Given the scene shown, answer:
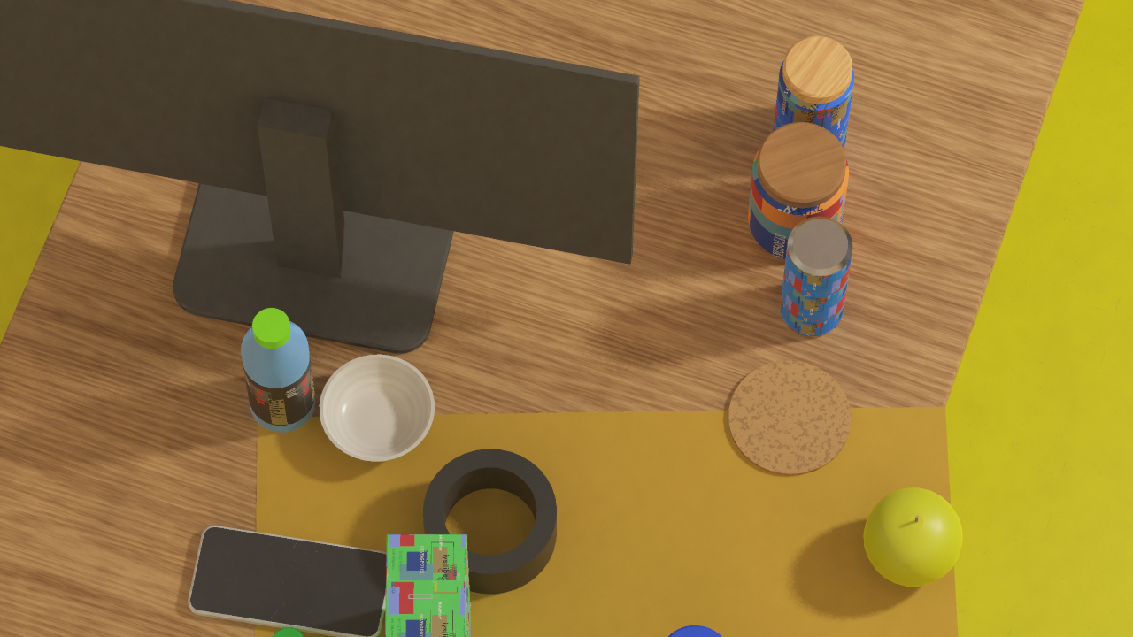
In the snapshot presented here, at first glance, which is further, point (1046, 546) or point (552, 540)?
point (1046, 546)

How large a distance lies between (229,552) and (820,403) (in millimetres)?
504

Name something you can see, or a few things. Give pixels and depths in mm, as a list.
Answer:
- coaster (790, 418): 3644 mm
- bowl (376, 408): 3646 mm

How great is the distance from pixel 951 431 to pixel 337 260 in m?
0.999

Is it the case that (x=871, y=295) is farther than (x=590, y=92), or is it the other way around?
(x=871, y=295)

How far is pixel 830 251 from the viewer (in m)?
3.562

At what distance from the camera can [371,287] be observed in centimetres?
368.4

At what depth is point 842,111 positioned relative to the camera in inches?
143.70

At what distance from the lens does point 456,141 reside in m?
3.457

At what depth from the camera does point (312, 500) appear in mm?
3618

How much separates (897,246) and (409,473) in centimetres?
45.8

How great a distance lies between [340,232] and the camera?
3.627 m

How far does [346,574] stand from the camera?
3.584 m

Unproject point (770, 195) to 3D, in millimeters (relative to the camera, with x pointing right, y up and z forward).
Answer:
(168, 101, 3613)

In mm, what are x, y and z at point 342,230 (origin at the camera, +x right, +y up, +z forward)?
(-185, 73, 3642)

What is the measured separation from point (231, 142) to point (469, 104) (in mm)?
250

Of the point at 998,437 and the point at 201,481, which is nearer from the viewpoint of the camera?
the point at 201,481

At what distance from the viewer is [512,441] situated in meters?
3.640
